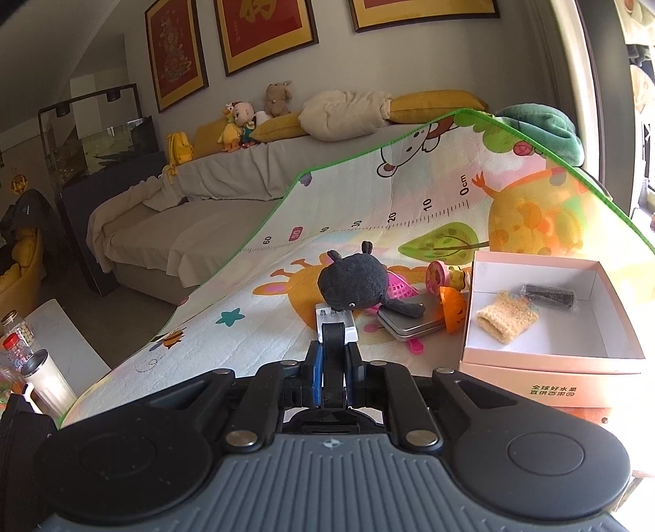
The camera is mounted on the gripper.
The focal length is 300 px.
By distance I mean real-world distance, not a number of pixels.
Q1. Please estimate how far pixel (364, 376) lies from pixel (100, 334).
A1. It's about 1.95 m.

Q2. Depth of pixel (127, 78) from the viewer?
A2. Close to 1.96 m.

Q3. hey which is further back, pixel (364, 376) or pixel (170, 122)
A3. Pixel (170, 122) is deeper.

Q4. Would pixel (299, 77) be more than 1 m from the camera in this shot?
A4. Yes.

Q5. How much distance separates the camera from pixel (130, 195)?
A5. Depth: 1.74 m.

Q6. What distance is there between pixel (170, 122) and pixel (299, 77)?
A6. Close to 1.31 m.

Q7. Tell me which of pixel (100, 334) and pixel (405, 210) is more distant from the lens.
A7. The farther one is pixel (100, 334).

